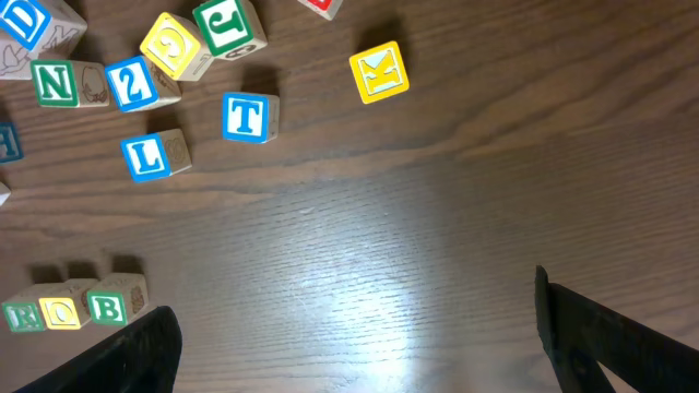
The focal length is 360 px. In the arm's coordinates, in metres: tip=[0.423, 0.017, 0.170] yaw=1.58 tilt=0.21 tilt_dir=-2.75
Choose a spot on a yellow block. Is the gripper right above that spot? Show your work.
Yellow block: pixel (170, 45)
Spot straight below the gripper: (365, 185)
Gap right in the image ≈ -0.123 m
Gap up in the image ≈ 0.096 m
Image right, in the arm's axes = (cos(yaw), sin(yaw)) = (cos(1.58), sin(1.58)) = (-0.009, 1.000)
Image up, in the arm's axes = (-sin(yaw), cos(yaw)) = (-1.000, -0.009)
Move = gap right × image right + gap up × image up = -0.123 × (-0.009, 1.000) + 0.096 × (-1.000, -0.009) = (-0.095, -0.124) m
Target = tip + move = (0.423, 0.017) + (-0.095, -0.124) = (0.328, -0.107) m
Length of the move = √((-0.095)² + (-0.124)²) = 0.156 m
Lined up (within 0.02 m)? 0.156 ≥ 0.02, so no
